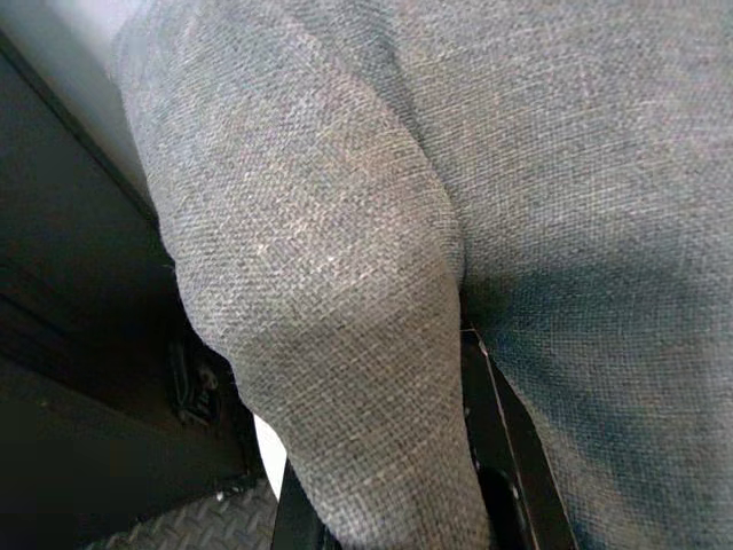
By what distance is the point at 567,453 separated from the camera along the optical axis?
85 millimetres

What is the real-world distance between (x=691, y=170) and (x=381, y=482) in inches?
2.34

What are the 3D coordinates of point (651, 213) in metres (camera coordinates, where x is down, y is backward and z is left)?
(-0.009, -0.066, -0.040)

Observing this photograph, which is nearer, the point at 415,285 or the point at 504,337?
the point at 415,285

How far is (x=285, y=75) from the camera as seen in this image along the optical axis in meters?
0.073

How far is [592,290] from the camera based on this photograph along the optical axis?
0.075 metres

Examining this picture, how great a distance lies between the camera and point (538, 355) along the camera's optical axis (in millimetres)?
86

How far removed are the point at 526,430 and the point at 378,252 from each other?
0.115 feet

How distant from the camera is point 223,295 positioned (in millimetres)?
62

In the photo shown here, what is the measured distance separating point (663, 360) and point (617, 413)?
0.012 meters

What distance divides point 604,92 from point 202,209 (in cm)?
6.1

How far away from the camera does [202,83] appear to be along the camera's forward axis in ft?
0.254

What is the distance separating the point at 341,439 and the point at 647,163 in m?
0.057

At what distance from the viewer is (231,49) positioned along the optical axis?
7.7 cm

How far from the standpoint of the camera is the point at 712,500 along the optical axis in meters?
0.073

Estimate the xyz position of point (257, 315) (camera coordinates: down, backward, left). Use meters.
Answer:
(0.005, -0.060, 0.015)

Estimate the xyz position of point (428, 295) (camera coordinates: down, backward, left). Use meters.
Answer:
(0.003, -0.062, -0.008)

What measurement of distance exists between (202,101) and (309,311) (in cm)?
4.2

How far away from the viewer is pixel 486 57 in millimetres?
74

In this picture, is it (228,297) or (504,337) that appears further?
(504,337)
